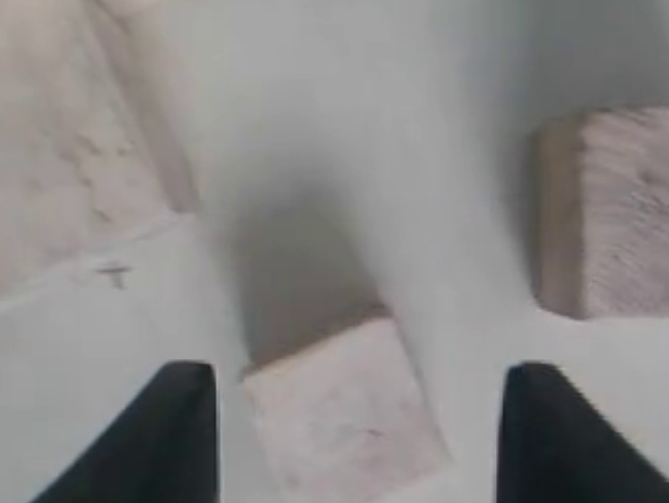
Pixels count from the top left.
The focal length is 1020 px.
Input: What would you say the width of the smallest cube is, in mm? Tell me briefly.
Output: Probably around 38 mm.
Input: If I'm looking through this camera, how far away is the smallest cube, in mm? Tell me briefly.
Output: 236 mm from the camera.
